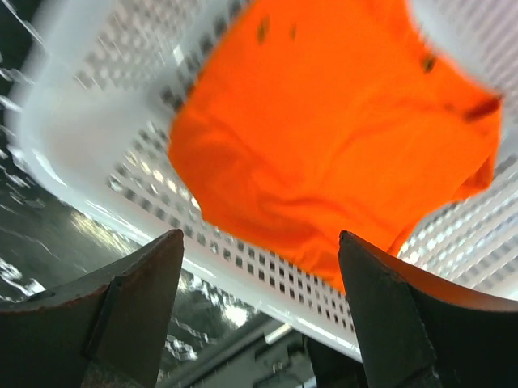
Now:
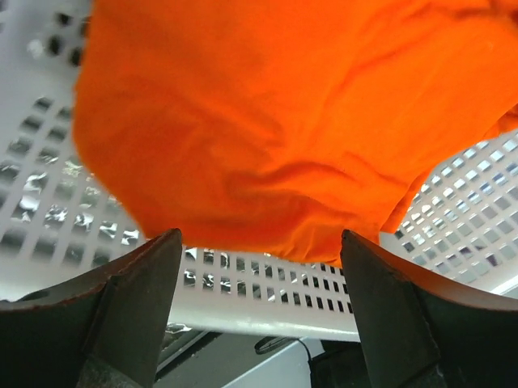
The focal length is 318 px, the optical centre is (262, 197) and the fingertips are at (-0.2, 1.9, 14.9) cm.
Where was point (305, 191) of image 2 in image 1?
[315, 219]
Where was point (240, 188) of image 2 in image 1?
[268, 205]
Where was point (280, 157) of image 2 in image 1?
[299, 190]
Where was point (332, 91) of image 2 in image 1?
[338, 148]
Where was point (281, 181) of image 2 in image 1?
[297, 207]
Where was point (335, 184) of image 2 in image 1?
[338, 219]
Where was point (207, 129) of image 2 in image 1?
[250, 160]
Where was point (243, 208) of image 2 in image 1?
[268, 219]
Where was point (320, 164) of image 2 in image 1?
[328, 202]
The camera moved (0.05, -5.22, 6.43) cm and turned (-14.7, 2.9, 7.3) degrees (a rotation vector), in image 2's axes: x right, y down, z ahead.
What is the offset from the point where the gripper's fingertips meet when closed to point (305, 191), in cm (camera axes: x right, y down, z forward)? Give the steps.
In image 1: (315, 219)
Lens distortion: small
Corrected for the turn = (315, 219) rotated by (14.7, -2.9, -7.3) degrees = (296, 131)
Parallax in y = 131 - 191 = -60 px
Pixels from centre = 131 - 197 = -66 px
Depth = (focal length * move down - pixels from centre * move ahead) / parallax = (318 * (-5.22) - (-66) * 6.43) / (-60) = (-1659.96 - (-424.38)) / (-60) = -1235.58 / (-60) = 20.6 cm
Right of the camera = (x - centre x) * depth / focal length = (305 - 262) * 20.6 / 318 = 2.8 cm
Down from the camera = (y - centre y) * depth / focal length = (191 - 197) * 20.6 / 318 = -0.4 cm
From the fingertips = (right, down, depth) - fingertips = (2.8, -0.4, 20.6) - (-0.2, 1.9, 14.9) = (3.0, -2.3, 5.7) cm
Would closing now pinch that exact spot? no
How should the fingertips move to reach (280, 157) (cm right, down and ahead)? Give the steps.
In image 1: (299, 190)
Lens distortion: small
Corrected for the turn = (299, 190) rotated by (14.7, -2.9, -7.3) degrees = (277, 103)
Parallax in y = 103 - 157 = -54 px
Pixels from centre = 103 - 197 = -94 px
Depth = (focal length * move down - pixels from centre * move ahead) / parallax = (318 * (-5.22) - (-94) * 6.43) / (-54) = (-1659.96 - (-604.42)) / (-54) = -1055.54 / (-54) = 19.5 cm
Right of the camera = (x - centre x) * depth / focal length = (280 - 262) * 19.5 / 318 = 1.1 cm
Down from the camera = (y - centre y) * depth / focal length = (157 - 197) * 19.5 / 318 = -2.5 cm
From the fingertips = (right, down, depth) - fingertips = (1.1, -2.5, 19.5) - (-0.2, 1.9, 14.9) = (1.3, -4.4, 4.6) cm
Would closing now pinch that exact spot? no
